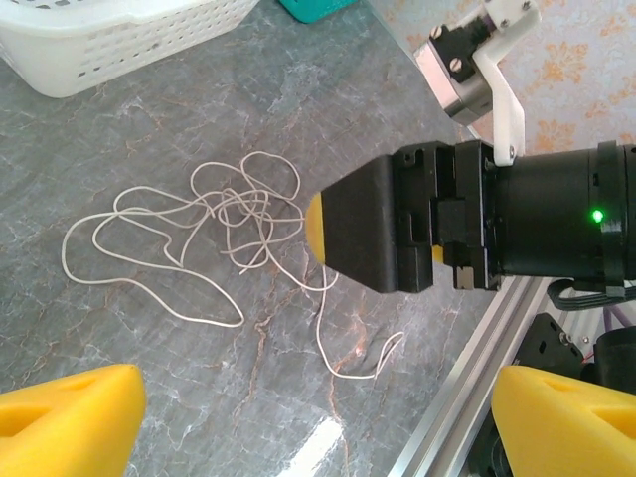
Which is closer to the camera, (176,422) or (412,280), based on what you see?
(412,280)

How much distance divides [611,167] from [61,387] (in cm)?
18.0

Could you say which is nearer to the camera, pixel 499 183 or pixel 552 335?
pixel 499 183

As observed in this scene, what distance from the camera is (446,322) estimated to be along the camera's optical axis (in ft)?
1.169

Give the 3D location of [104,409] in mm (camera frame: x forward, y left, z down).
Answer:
(79, 42, 35)

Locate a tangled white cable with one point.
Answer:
(229, 214)

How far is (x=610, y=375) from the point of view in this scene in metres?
0.273

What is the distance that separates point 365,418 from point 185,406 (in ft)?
0.424

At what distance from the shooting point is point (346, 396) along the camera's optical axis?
285mm

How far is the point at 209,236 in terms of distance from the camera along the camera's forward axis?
0.284 metres

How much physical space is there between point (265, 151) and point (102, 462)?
0.285 metres

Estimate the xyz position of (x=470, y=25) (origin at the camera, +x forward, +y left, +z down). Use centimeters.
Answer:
(17.4, -7.1, -9.6)

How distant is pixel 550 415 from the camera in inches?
2.88

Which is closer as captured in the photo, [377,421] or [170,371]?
[170,371]

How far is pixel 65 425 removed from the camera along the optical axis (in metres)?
0.067

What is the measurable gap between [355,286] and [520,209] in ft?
0.596

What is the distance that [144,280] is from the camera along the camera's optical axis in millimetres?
252

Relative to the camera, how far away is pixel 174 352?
0.244 m
